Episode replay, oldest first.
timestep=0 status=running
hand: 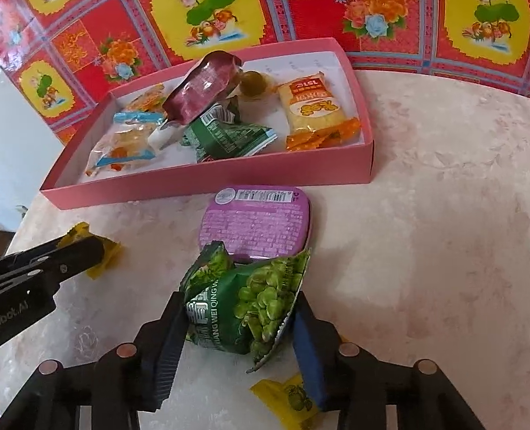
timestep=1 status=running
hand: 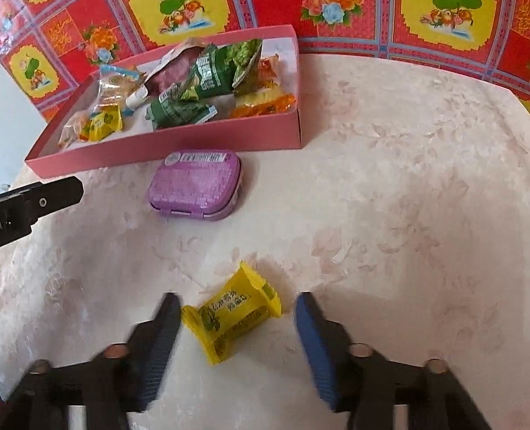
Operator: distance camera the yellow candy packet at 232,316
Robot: Roughly 11.1 centimeters from the viewpoint.
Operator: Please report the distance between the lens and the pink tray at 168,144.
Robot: About 18.1 centimeters from the camera.
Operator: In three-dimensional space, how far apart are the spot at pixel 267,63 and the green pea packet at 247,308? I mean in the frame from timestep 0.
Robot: I get 24.8 centimeters.
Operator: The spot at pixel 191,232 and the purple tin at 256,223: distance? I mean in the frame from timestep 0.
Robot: It's about 5.0 centimeters.
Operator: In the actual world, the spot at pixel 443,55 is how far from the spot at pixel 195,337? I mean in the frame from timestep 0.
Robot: ~32.3 centimeters
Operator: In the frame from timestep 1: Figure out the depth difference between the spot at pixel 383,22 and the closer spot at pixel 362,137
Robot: Close to 3.1 centimeters.
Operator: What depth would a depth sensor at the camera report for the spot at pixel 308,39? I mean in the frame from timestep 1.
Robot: 25.3 centimeters, roughly.
